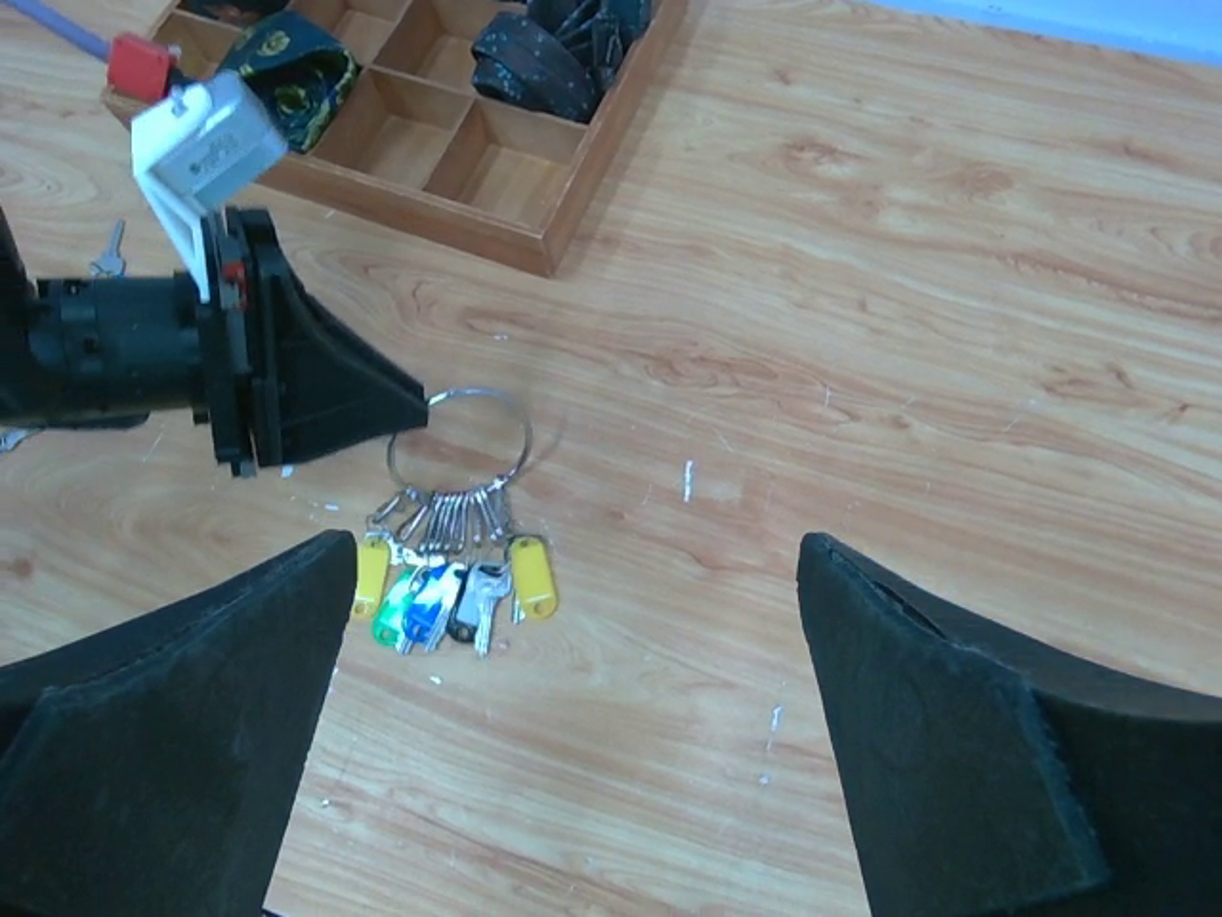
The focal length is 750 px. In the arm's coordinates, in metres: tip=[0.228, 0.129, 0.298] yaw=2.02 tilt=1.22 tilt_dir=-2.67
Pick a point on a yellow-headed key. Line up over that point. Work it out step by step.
Yellow-headed key: pixel (537, 597)
Where the gripper would land: (620, 665)
Offset right in the picture ≈ -0.048 m
Offset up in the picture ≈ 0.038 m
Picture right, in the arm's axes = (cos(yaw), sin(yaw)) = (cos(2.02), sin(2.02)) = (-0.434, 0.901)
Picture up, in the arm's axes = (-sin(yaw), cos(yaw)) = (-0.901, -0.434)
Move = offset right × picture right + offset up × picture up = -0.048 × (-0.434, 0.901) + 0.038 × (-0.901, -0.434) = (-0.013, -0.060) m
Goal = tip + move = (0.228, 0.129) + (-0.013, -0.060) = (0.215, 0.069) m
Distance to move = √((-0.013)² + (-0.060)²) = 0.061 m
Already lined up (within 0.02 m)? 0.061 ≥ 0.02, so no
